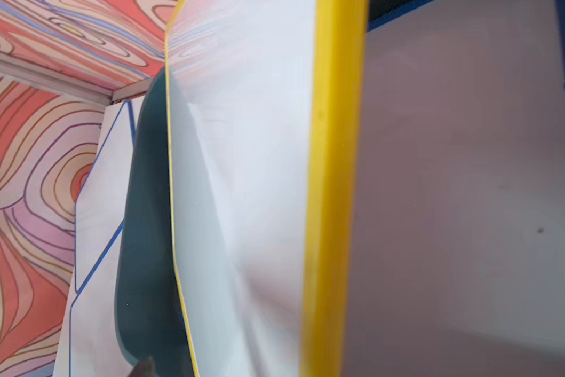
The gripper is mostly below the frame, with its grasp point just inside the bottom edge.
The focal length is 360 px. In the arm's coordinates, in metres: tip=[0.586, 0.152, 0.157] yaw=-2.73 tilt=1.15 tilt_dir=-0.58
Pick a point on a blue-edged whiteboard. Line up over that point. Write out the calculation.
Blue-edged whiteboard: at (486, 354)
Going straight down, the gripper lands at: (443, 360)
Error right in the picture ≈ 0.020 m
Error up in the picture ≈ 0.003 m
Picture right, in the arm's axes = (cos(yaw), sin(yaw)) = (cos(-2.73), sin(-2.73)) = (-0.916, -0.400)
Picture up, in the arm's axes = (-sin(yaw), cos(yaw)) = (0.400, -0.916)
Move = error right × picture right + error up × picture up = 0.020 × (-0.916, -0.400) + 0.003 × (0.400, -0.916) = (-0.017, -0.011) m
Goal = tip + move = (0.586, 0.152) + (-0.017, -0.011) = (0.569, 0.141) m
Length of the move = √((-0.017)² + (-0.011)²) = 0.02025 m
Lined up already (within 0.02 m)? 0.02025 ≥ 0.02, so no
